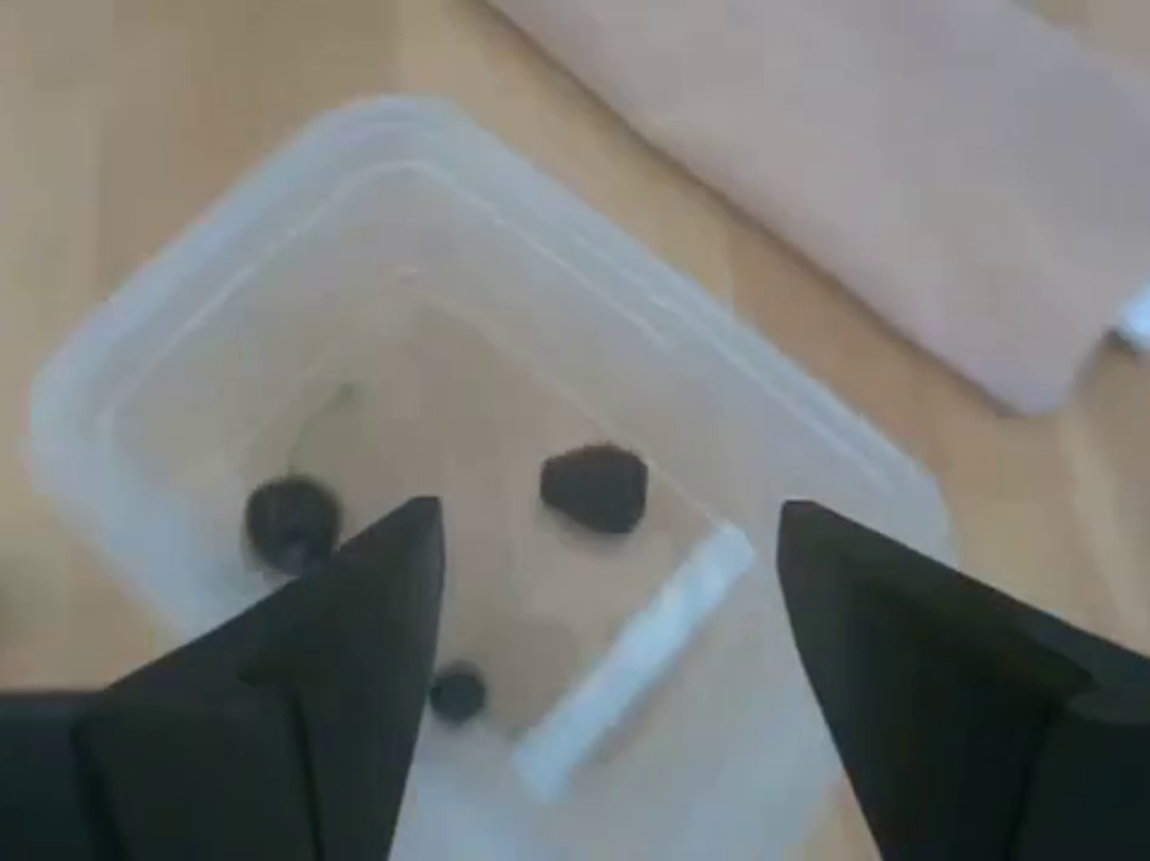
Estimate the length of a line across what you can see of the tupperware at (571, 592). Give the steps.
Physical span ≈ 20.2 cm
Opposite edges: (160, 254), (830, 805)
Span in pixels = √((830 - 160)² + (805 - 254)²) = 867 px
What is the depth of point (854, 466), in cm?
19.0
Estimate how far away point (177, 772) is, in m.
0.051
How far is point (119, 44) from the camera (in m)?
0.254
